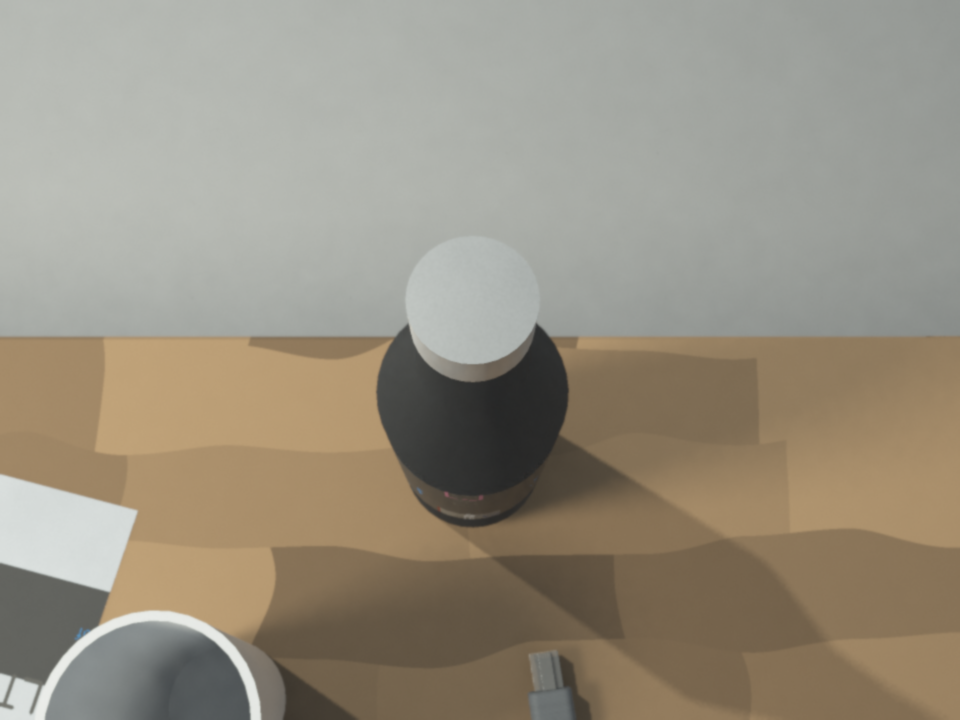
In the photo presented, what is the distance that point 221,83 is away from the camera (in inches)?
49.02

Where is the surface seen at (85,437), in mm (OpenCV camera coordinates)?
(-175, 34, 453)

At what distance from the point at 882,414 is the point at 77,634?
36.3 centimetres

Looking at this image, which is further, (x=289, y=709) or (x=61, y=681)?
(x=289, y=709)

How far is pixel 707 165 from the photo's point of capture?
1.223 m

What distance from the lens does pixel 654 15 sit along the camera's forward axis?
127.3 cm

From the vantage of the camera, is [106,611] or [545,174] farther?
[545,174]

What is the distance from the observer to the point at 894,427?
17.99 inches

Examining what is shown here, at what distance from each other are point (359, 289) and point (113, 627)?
866 mm

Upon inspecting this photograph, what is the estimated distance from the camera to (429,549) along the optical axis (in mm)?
442

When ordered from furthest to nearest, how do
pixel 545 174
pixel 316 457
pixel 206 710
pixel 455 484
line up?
pixel 545 174 → pixel 316 457 → pixel 206 710 → pixel 455 484

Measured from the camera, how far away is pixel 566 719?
0.412 m

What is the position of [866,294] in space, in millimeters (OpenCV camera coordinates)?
(448, -76, 1184)

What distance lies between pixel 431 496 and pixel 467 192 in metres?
0.882

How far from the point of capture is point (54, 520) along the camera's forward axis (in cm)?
44.4

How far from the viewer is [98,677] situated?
0.354m

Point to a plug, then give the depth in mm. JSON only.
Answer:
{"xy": [549, 689], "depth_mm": 416}

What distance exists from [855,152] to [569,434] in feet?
3.020
